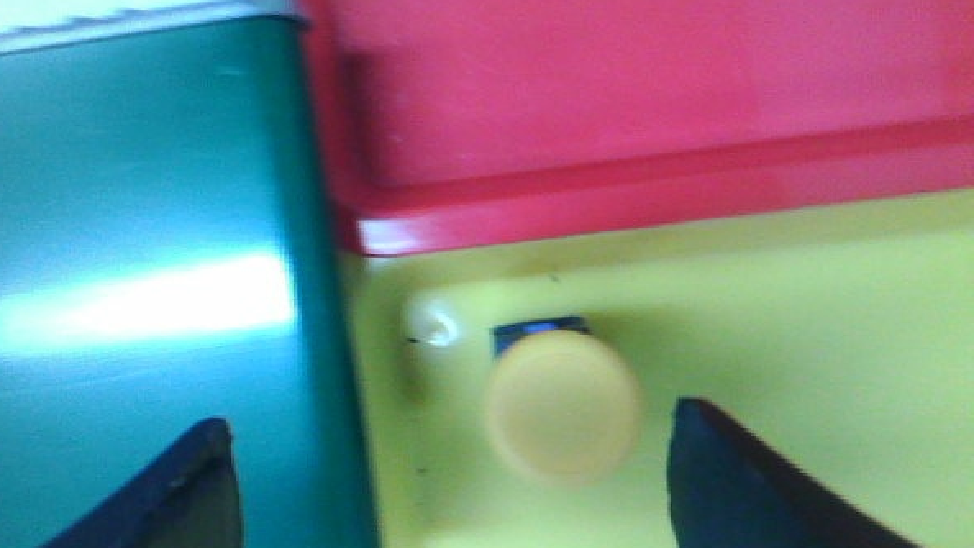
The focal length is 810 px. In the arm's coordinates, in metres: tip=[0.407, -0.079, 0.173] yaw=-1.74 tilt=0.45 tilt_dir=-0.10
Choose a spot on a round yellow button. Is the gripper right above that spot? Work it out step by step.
Round yellow button: pixel (563, 406)
Spot straight below the gripper: (474, 414)
Offset right in the picture ≈ 0.021 m
Offset up in the picture ≈ 0.002 m
Picture right, in the arm's axes = (cos(yaw), sin(yaw)) = (cos(-1.74), sin(-1.74)) = (-0.168, -0.986)
Picture up, in the arm's axes = (-sin(yaw), cos(yaw)) = (0.986, -0.168)
Move = offset right · picture right + offset up · picture up = 0.021 · (-0.168, -0.986) + 0.002 · (0.986, -0.168) = (-0.002, -0.021) m
Target = tip + move = (0.407, -0.079) + (-0.002, -0.021) = (0.405, -0.100) m
Length of the move = √((-0.002)² + (-0.021)²) = 0.021 m
Lined up (within 0.02 m)? 0.021 ≥ 0.02, so no
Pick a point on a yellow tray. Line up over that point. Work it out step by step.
Yellow tray: pixel (810, 322)
Spot straight below the gripper: (474, 414)
Offset right in the picture ≈ 0.108 m
Offset up in the picture ≈ 0.020 m
Picture right, in the arm's axes = (cos(yaw), sin(yaw)) = (cos(-1.74), sin(-1.74)) = (-0.168, -0.986)
Picture up, in the arm's axes = (-sin(yaw), cos(yaw)) = (0.986, -0.168)
Move = offset right · picture right + offset up · picture up = 0.108 · (-0.168, -0.986) + 0.020 · (0.986, -0.168) = (0.002, -0.110) m
Target = tip + move = (0.407, -0.079) + (0.002, -0.110) = (0.409, -0.189) m
Length of the move = √(0.002² + (-0.110)²) = 0.110 m
Lined up before moving (within 0.02 m)? 0.110 ≥ 0.02, so no
